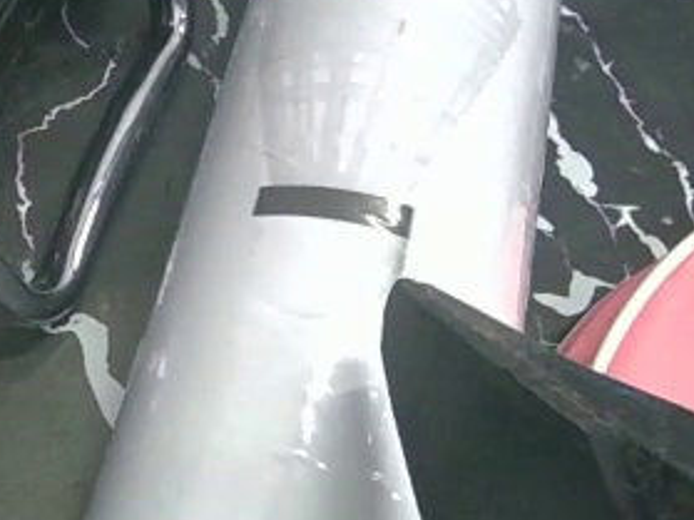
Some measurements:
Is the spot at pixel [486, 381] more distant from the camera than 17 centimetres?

No.

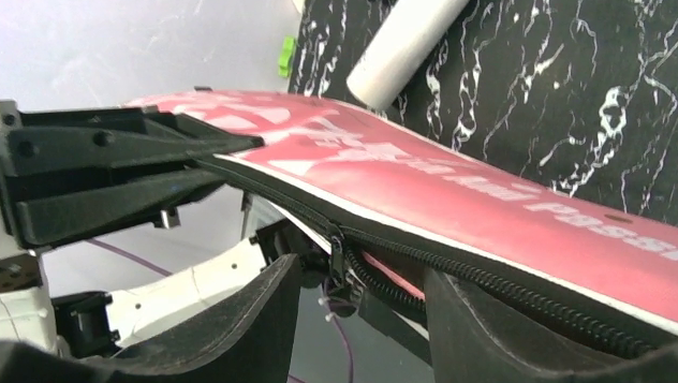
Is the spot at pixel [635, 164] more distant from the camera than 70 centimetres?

No.

